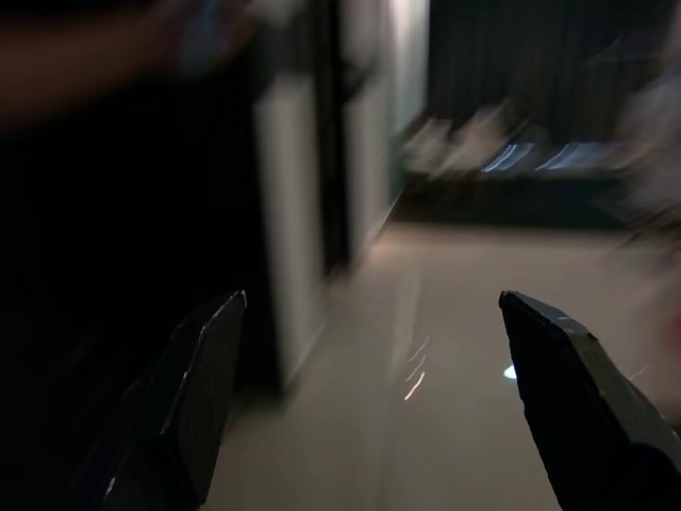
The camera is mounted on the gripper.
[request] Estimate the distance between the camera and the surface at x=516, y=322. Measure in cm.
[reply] about 10.0 centimeters
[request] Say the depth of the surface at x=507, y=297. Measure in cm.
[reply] about 10.9 centimeters
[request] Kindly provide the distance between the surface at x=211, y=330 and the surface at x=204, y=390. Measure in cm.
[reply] about 1.1 centimeters
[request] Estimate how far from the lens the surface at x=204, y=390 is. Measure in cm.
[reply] about 7.9 centimeters
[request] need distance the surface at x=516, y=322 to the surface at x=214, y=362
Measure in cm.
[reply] about 6.9 centimeters
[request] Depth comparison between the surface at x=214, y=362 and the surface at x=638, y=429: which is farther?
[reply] the surface at x=214, y=362
